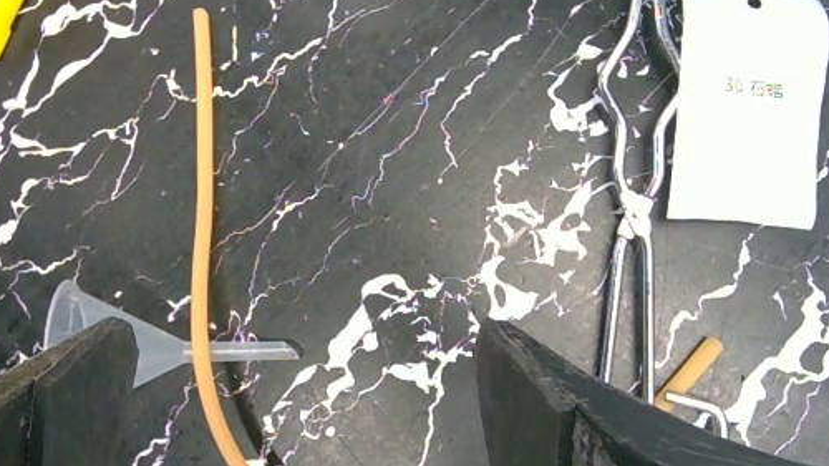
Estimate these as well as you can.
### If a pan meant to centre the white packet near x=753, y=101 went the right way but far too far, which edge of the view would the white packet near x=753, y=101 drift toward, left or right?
left

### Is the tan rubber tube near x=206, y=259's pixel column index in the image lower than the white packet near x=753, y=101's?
yes

